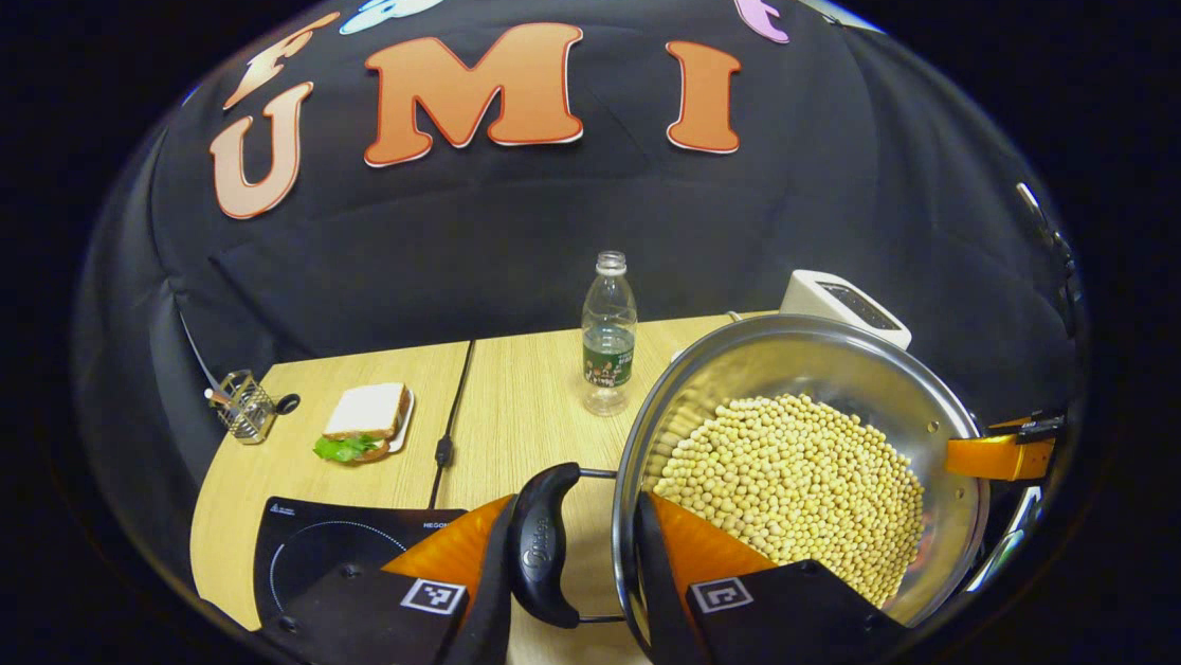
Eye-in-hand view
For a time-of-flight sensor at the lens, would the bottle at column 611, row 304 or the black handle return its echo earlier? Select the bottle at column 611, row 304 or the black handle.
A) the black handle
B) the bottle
A
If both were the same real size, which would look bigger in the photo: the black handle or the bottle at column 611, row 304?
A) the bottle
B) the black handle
B
